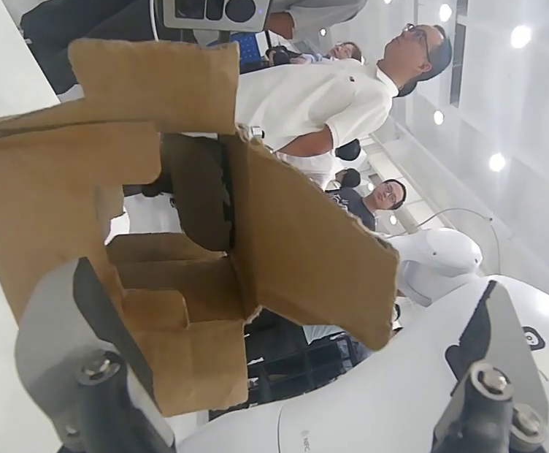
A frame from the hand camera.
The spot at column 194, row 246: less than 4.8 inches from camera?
nope

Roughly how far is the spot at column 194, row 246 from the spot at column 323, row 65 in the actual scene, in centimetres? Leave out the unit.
129.3

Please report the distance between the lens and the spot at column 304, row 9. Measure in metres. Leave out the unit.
1.293

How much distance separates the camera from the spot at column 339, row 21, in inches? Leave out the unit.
52.8

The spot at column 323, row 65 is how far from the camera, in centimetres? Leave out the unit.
132.2

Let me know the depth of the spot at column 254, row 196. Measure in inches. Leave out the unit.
4.7

